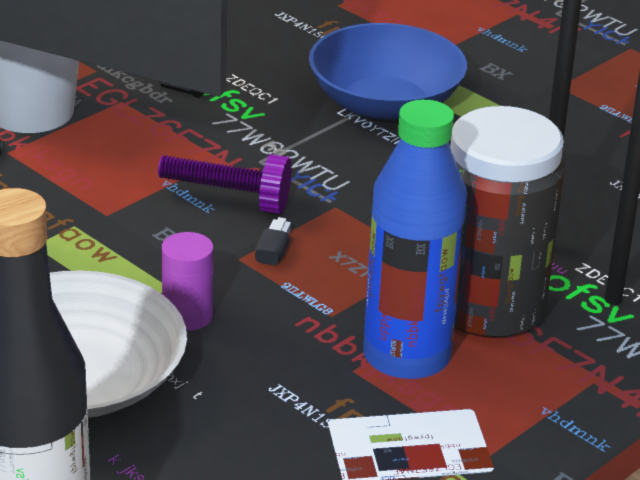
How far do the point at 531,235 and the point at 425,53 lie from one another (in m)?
0.329

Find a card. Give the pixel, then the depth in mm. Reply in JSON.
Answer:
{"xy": [410, 445], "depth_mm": 1084}

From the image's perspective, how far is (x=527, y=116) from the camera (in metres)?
1.139

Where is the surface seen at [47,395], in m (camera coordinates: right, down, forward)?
(-0.126, 0.072, 0.886)

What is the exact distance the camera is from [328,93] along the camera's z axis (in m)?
1.363

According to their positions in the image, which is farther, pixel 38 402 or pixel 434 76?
pixel 434 76

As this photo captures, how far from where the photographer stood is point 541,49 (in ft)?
4.843

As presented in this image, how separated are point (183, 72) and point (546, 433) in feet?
0.979

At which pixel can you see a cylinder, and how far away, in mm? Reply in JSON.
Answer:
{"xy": [189, 277], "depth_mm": 1143}

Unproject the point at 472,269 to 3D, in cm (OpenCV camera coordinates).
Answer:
(9.1, 1.8, 114.0)

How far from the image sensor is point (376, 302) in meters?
1.117

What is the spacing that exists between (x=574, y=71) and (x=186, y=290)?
43.6 centimetres

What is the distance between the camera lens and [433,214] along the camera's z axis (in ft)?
3.510

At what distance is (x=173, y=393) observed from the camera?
3.659 feet

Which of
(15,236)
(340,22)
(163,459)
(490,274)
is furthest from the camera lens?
(340,22)

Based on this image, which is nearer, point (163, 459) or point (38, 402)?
point (38, 402)

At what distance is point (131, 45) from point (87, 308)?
162mm

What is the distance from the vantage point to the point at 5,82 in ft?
4.327

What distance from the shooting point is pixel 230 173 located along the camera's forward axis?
1268mm
